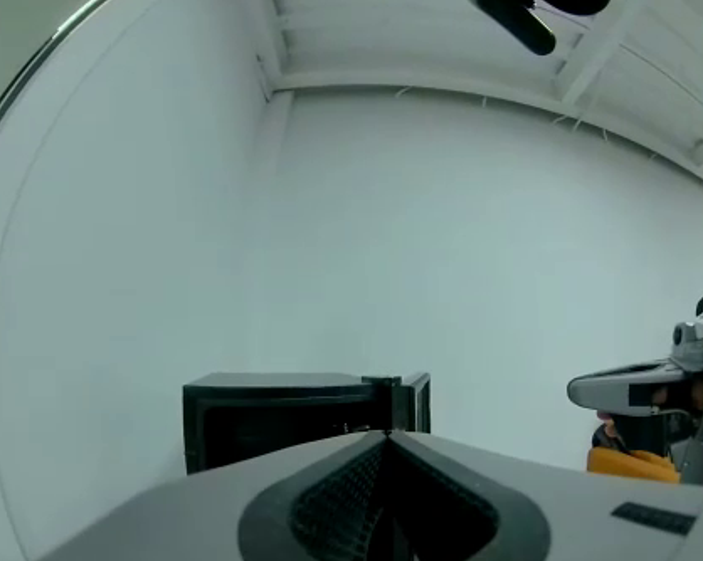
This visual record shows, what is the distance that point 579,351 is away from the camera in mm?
1040

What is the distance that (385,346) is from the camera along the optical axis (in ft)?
3.70

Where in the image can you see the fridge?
[286,419]

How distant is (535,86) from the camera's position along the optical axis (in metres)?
1.27

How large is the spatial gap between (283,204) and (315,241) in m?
0.28

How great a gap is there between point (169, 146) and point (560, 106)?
2252 mm

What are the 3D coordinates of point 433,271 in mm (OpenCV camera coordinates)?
(397, -49, 1200)

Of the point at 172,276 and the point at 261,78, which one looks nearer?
the point at 172,276

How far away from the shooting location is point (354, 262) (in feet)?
4.04

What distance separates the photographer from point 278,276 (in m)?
1.23

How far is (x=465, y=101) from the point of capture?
1441 mm

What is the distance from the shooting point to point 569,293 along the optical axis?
44.09 inches

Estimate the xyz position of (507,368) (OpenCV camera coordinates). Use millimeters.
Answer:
(761, 430, 1061)

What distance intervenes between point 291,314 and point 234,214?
575mm

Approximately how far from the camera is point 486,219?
1.25 m

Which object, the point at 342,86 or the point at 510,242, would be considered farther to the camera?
the point at 342,86

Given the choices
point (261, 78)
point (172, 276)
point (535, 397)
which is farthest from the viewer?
point (261, 78)

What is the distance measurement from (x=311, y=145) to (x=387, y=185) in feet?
1.70
